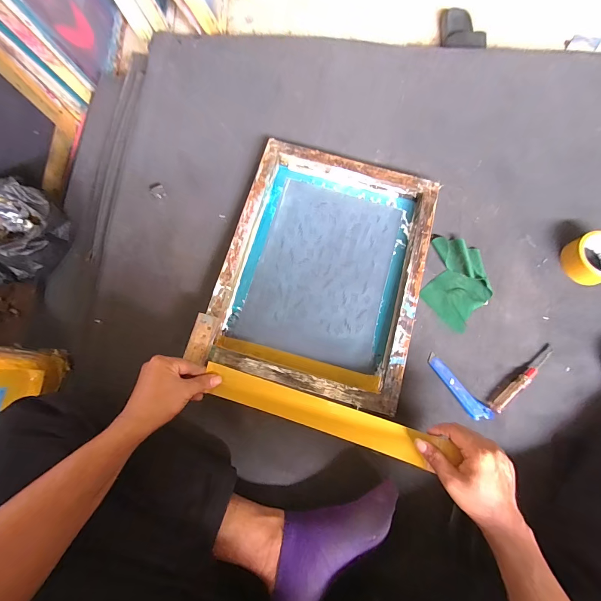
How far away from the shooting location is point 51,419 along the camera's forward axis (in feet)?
1.417

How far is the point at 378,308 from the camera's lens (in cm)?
62.4

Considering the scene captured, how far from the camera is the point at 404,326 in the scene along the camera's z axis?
58.1 centimetres

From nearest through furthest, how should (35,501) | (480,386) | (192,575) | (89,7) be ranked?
(35,501)
(192,575)
(480,386)
(89,7)

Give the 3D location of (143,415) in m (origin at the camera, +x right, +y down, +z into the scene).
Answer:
(-0.200, 0.146, 0.417)

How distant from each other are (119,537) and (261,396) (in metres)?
0.241

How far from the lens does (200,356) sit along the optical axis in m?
0.543

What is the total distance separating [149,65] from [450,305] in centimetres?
83.9

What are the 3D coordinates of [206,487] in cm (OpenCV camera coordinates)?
(-13.2, 26.5, 46.3)

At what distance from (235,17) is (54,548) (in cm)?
125.3

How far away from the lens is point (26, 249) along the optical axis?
1.924ft

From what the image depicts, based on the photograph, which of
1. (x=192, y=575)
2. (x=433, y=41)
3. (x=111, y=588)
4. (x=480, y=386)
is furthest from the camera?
(x=433, y=41)

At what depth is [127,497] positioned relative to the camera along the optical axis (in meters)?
0.408

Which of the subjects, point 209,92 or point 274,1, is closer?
point 209,92

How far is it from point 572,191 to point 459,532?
726mm

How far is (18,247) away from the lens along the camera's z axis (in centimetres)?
57.1

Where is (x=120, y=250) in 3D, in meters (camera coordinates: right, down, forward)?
(-0.348, -0.096, 0.631)

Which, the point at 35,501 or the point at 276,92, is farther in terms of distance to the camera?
the point at 276,92

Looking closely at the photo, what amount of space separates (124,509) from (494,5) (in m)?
1.600

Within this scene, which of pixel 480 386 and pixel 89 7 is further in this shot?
pixel 89 7

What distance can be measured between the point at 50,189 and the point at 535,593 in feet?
3.635

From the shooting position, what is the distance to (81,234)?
687mm

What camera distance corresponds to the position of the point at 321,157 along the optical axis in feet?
2.157
